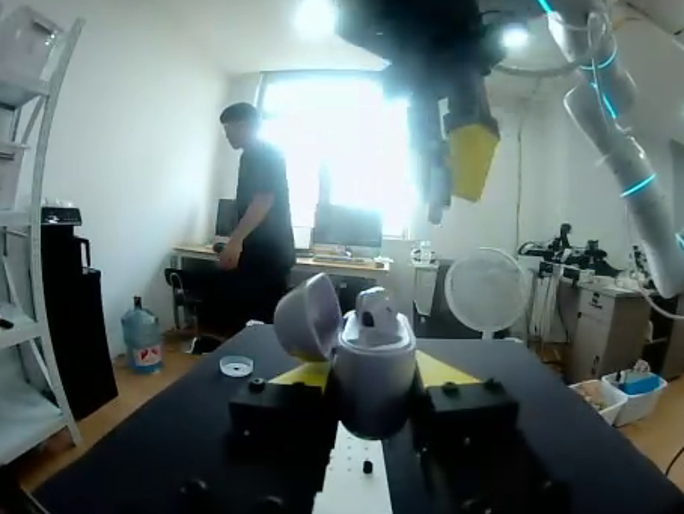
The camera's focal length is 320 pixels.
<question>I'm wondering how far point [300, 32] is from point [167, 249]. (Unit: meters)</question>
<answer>The estimated distance from point [300, 32] to point [167, 249] is 1.98 metres.</answer>
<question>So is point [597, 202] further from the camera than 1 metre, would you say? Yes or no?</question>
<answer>Yes</answer>
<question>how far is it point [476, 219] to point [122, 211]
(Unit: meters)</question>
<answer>The actual distance between point [476, 219] and point [122, 211] is close to 2.87 metres.</answer>
